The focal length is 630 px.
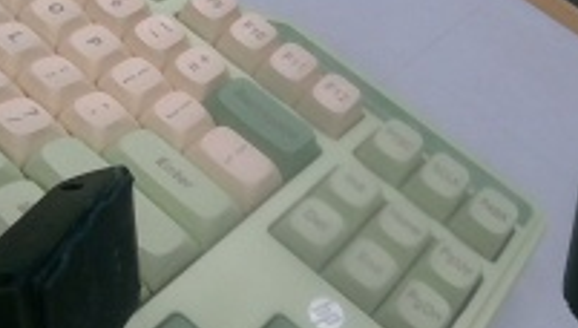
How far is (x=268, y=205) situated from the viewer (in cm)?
18.8

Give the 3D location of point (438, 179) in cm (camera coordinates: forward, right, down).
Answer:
(20.2, 4.8, 0.5)

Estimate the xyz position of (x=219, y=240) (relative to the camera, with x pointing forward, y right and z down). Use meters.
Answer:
(0.176, -0.019, 0.022)

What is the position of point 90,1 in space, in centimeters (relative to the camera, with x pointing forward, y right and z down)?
(21.6, -6.7, -5.5)

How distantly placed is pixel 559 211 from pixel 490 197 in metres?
0.094

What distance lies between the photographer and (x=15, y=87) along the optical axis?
18.5 cm

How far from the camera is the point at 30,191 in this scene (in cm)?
16.1

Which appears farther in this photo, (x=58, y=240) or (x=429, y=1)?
(x=429, y=1)

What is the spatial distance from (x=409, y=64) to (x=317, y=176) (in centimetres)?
13.9

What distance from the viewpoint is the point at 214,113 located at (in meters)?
0.203

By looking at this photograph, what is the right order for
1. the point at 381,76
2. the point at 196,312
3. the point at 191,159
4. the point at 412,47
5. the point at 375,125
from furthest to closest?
the point at 412,47
the point at 381,76
the point at 375,125
the point at 191,159
the point at 196,312

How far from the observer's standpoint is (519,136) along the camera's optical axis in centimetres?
30.5

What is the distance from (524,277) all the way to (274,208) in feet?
0.374

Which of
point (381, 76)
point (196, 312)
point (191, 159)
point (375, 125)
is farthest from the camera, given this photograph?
point (381, 76)

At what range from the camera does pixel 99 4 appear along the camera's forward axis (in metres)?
0.214

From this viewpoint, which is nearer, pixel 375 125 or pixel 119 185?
pixel 119 185

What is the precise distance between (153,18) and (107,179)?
0.135m

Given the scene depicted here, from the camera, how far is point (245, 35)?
0.726 feet

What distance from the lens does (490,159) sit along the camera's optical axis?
0.286 m

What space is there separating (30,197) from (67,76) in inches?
1.83

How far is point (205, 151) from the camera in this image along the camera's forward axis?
188 mm

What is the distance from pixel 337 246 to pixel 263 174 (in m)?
0.031

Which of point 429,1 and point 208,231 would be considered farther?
point 429,1
